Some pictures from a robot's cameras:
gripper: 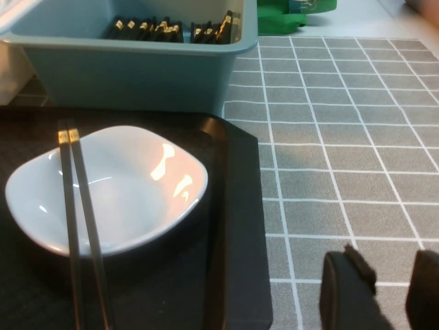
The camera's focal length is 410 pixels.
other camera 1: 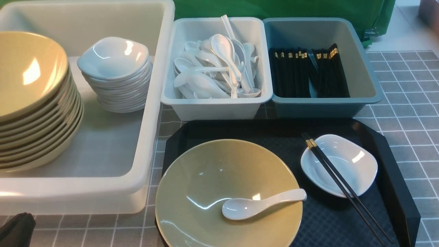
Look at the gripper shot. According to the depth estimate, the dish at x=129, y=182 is twelve inches from the camera.
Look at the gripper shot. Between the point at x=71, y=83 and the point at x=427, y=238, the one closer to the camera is the point at x=427, y=238.
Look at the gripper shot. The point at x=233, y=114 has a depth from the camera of sixteen inches.
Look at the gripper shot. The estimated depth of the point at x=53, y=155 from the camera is twelve inches.
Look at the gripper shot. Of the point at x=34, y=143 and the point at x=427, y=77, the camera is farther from the point at x=427, y=77.
